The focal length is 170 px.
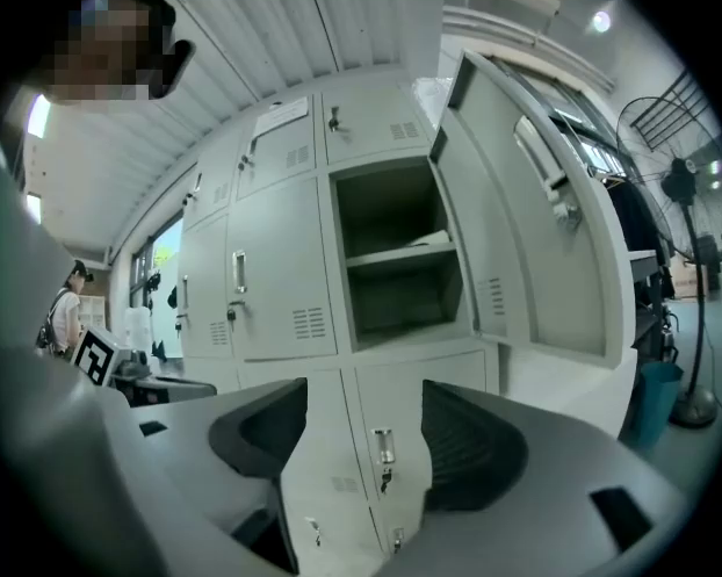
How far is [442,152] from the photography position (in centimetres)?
30.9

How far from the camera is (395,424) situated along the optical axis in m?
0.310

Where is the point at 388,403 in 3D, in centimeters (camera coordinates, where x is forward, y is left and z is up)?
(31.6, -5.5, -23.3)

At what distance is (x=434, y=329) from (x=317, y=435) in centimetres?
40.8

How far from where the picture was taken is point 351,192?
1.533 feet

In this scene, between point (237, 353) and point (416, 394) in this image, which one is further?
point (237, 353)

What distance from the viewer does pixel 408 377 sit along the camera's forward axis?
0.315 metres

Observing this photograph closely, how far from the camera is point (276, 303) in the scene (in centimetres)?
36.8

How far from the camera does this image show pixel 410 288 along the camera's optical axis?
0.727 metres

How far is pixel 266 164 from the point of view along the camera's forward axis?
42.2 cm

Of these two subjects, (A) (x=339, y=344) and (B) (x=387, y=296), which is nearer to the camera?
(A) (x=339, y=344)

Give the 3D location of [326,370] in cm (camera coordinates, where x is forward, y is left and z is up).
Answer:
(34.1, 7.1, -17.1)

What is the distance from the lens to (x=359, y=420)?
32.3cm

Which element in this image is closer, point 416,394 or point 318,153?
point 416,394

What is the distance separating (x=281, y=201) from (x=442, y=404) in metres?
0.486

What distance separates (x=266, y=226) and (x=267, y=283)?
0.144 meters

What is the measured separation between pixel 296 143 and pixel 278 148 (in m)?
0.064
